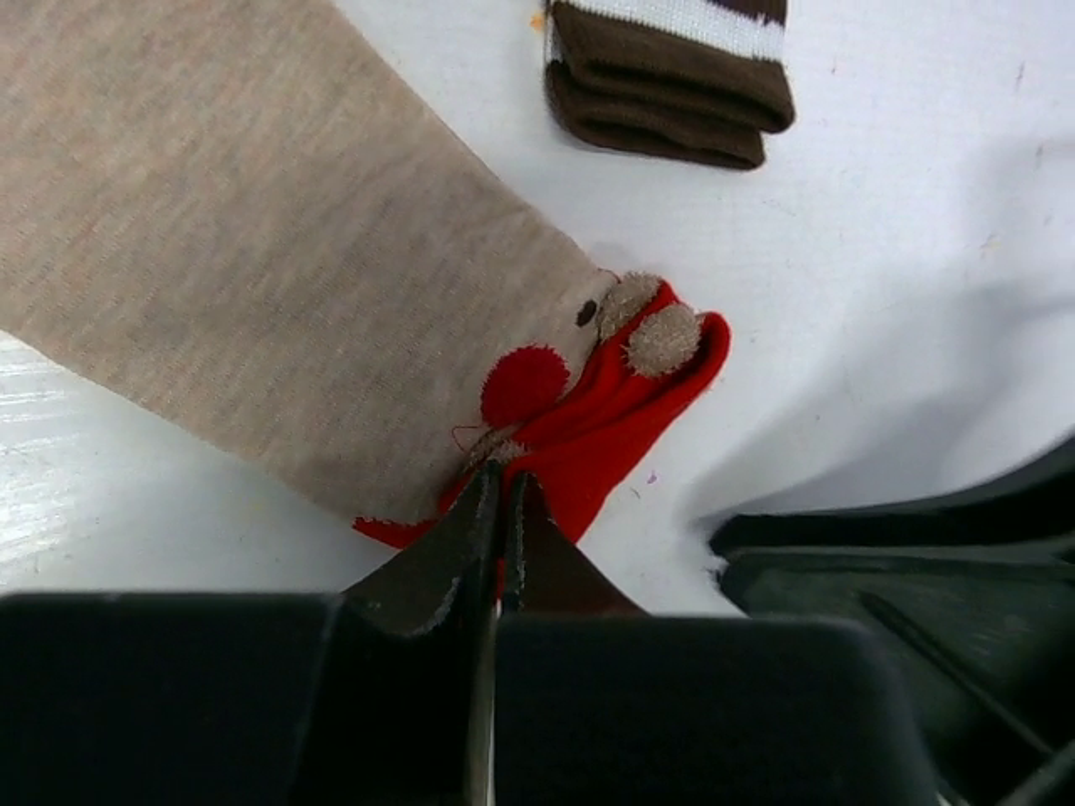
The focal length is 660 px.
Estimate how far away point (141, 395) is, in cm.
11.9
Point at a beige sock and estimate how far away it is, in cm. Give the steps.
Location: (252, 239)
Edges: (167, 416), (368, 46)
Size in pixels = sqrt((368 - 167)^2 + (416 - 46)^2) = 421 px
Real size: about 8.0 cm
Depth = focal length * real size / size in pixels = 660 * 8.0 / 421 = 12.5 cm
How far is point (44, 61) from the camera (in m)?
0.103
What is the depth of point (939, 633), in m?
0.164
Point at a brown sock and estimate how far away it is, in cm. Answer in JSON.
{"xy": [681, 79], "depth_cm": 15.8}
